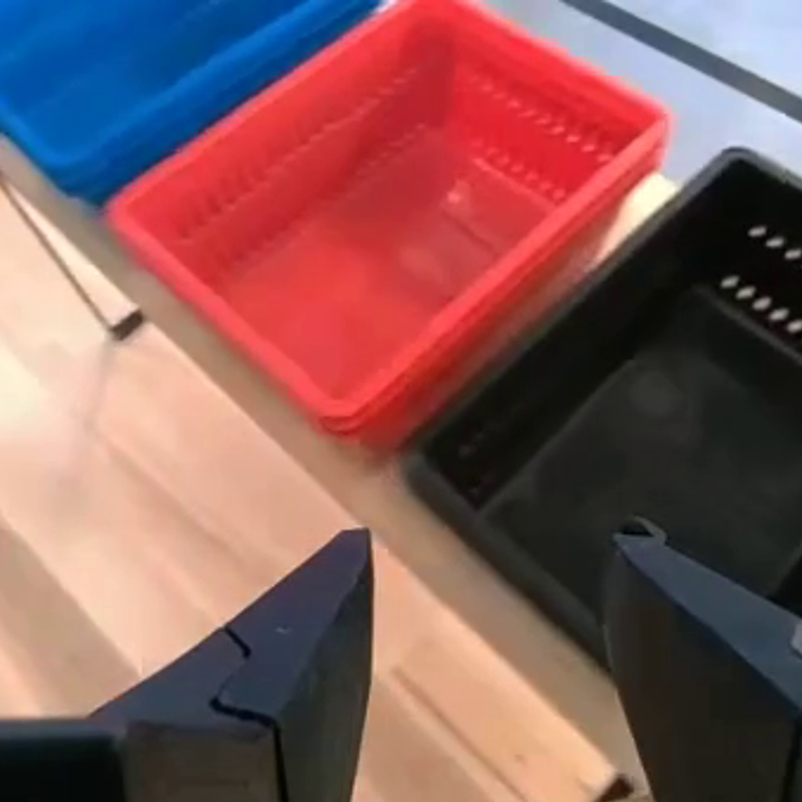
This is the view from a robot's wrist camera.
Right now, the red basket @ (x=356, y=223) is 23 cm from the gripper tips.
The off-center distance of the blue basket @ (x=100, y=79) from the gripper centerline is 17 cm left.
Moving straight along its axis, the tool tip reaches the level of the black basket @ (x=772, y=391) after 16 cm.
